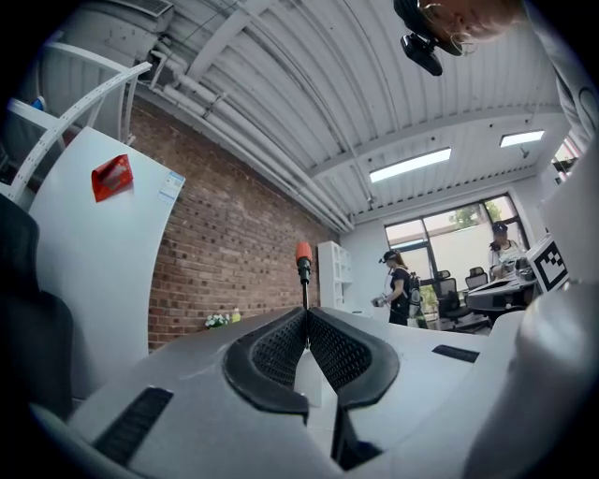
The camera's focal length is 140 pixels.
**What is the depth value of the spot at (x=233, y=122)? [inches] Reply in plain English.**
The camera is separated from the spot at (x=233, y=122) by 42.8 inches.

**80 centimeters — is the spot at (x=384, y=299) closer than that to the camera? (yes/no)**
no

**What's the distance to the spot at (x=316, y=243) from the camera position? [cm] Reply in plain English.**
The camera sees the spot at (x=316, y=243) at a depth of 253.3 centimeters.

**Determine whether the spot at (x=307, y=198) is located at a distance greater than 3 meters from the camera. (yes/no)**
no

